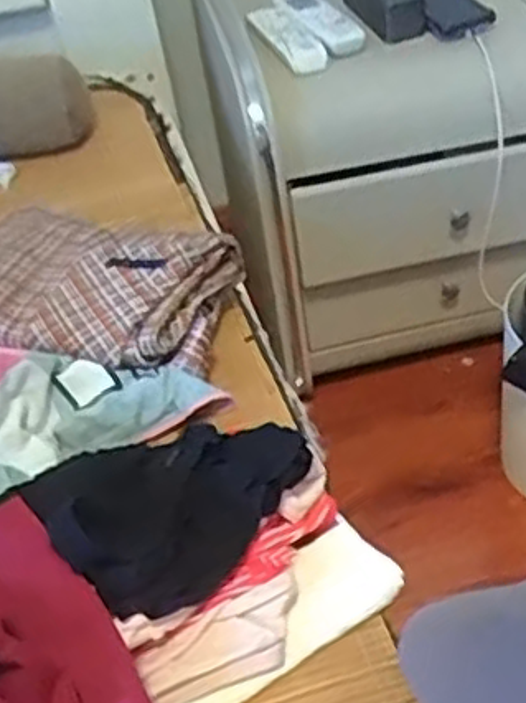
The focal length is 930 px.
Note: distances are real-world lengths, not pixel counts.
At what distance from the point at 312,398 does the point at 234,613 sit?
78.8 cm

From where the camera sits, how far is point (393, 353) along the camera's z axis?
54.47 inches

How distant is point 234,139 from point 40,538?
1.038m

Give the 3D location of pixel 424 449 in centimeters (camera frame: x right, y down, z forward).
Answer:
(22.9, 13.8, 130.1)

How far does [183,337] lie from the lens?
803mm

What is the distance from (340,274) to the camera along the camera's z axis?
120.4 cm

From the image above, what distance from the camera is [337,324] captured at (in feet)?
4.193

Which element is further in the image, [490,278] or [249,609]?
[490,278]

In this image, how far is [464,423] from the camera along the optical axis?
1.315 meters

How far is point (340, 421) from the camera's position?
130.3 centimetres

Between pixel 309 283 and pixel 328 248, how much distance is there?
0.057 m

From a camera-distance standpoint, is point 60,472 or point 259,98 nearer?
point 60,472

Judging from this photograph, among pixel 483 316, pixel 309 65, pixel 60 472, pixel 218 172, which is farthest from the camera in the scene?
pixel 218 172

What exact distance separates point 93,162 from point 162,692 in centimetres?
72.3

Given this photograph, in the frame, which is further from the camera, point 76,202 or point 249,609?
point 76,202

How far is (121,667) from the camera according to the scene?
1.844ft

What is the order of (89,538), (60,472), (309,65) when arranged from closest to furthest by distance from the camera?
1. (89,538)
2. (60,472)
3. (309,65)

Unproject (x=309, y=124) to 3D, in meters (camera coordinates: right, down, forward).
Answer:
(0.058, -0.256, 1.134)

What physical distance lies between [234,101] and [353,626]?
1.067 metres

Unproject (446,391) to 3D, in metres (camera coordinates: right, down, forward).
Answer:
(0.269, 0.058, 1.354)

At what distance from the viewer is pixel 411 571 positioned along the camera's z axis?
1.162m

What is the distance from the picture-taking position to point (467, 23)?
1.190 metres

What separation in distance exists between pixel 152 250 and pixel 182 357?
0.371 ft
